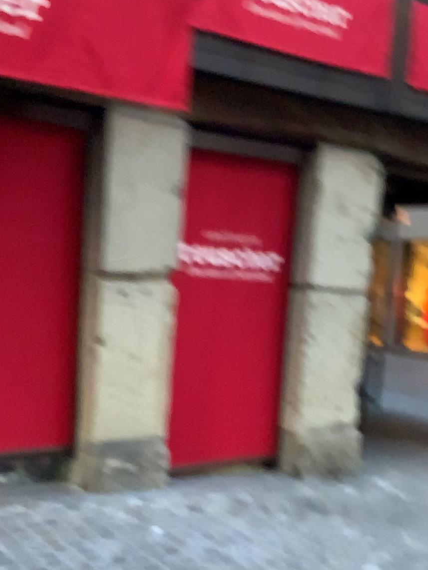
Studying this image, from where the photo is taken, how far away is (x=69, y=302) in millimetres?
4611

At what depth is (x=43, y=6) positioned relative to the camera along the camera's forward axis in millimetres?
3403

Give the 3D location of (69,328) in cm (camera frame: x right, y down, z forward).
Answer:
(-83, 25, 461)

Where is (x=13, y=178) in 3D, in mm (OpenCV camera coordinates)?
(-1093, -576, 4420)

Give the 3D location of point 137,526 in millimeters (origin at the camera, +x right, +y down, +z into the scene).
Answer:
(-393, 1232, 4019)

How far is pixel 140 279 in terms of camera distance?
4738 millimetres

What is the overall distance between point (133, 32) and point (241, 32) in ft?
4.14

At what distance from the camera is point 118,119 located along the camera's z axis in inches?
180

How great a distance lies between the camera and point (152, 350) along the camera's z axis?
486cm

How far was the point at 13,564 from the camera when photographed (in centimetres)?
333

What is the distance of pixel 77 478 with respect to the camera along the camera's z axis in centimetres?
453

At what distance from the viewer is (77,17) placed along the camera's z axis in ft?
11.5

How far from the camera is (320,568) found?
377cm
